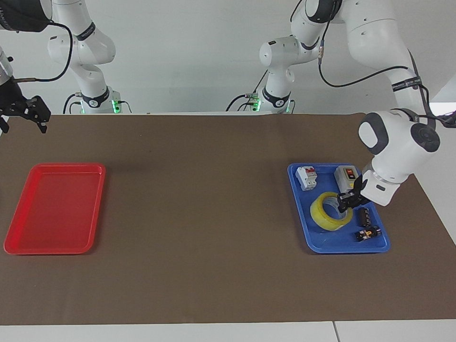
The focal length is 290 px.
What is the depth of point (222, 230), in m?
0.943
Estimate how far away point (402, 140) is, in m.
0.653
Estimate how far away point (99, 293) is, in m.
0.823
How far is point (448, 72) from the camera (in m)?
1.902
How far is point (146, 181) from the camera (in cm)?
104.6
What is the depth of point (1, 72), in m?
0.552
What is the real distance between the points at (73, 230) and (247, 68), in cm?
140.0
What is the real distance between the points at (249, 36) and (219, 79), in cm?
31.8
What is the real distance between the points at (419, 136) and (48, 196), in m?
1.057
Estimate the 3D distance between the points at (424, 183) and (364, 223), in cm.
34.2
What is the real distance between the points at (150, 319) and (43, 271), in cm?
34.5
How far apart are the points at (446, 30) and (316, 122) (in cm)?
117.3
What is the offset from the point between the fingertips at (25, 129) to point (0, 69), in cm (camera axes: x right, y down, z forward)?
4.8, -8.9, -16.9
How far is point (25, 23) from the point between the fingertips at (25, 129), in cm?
27.4
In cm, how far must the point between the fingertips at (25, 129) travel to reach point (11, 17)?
27.7
